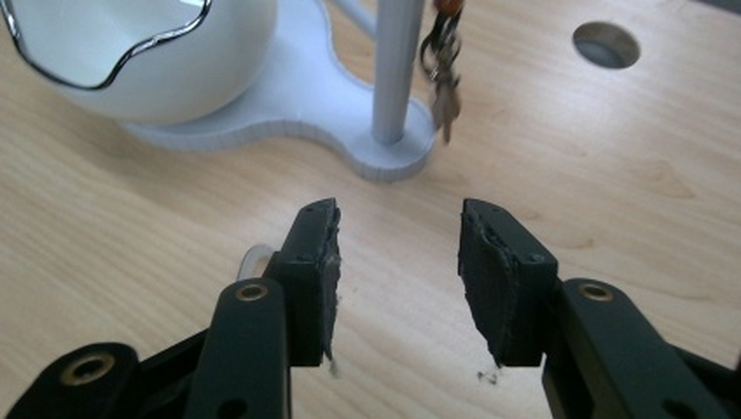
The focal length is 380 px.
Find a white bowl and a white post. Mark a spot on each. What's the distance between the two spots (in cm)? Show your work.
White bowl: pixel (151, 60), depth ≈ 16.4 cm
White post: pixel (394, 100), depth ≈ 19.9 cm
Offset across the image ≈ 10.8 cm
Depth offset = 19.9 - 16.4 = 3.5 cm
Total distance = √(offset across the image² + depth offset²) = √(10.8² + 3.5²) = 11.4 cm
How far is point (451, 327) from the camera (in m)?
0.199
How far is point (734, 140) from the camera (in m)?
0.251
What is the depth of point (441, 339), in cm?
19.6
